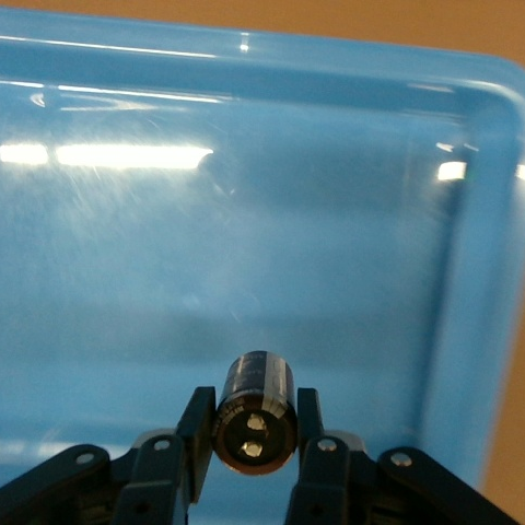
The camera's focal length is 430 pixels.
Judging by the image, how wide do you think the capacitor is, in millimetres? Roughly is fine.

26 mm.

